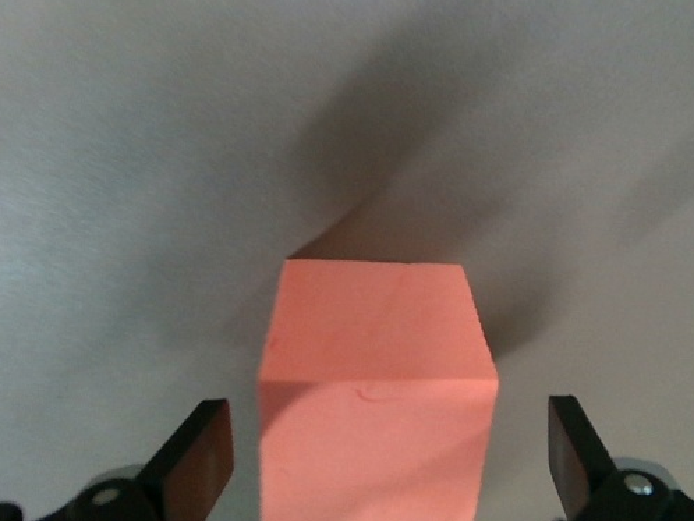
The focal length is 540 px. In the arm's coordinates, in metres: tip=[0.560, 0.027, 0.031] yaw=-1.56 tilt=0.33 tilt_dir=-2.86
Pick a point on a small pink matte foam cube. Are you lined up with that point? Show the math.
Small pink matte foam cube: pixel (378, 379)
Going straight down, the gripper lands at: (391, 404)
Offset right in the picture ~ -0.003 m
Offset up in the picture ~ 0.026 m
Picture right, in the arm's axes = (cos(yaw), sin(yaw)) = (cos(-1.56), sin(-1.56)) = (0.011, -1.000)
Picture up, in the arm's axes = (-sin(yaw), cos(yaw)) = (1.000, 0.011)
Move = offset right * picture right + offset up * picture up = -0.003 * (0.011, -1.000) + 0.026 * (1.000, 0.011) = (0.026, 0.003) m
Goal = tip + move = (0.560, 0.027) + (0.026, 0.003) = (0.586, 0.030) m
Distance to move = sqrt(0.026**2 + 0.003**2) = 0.026 m
Lined up (within 0.02 m)? 0.026 >= 0.02, so no
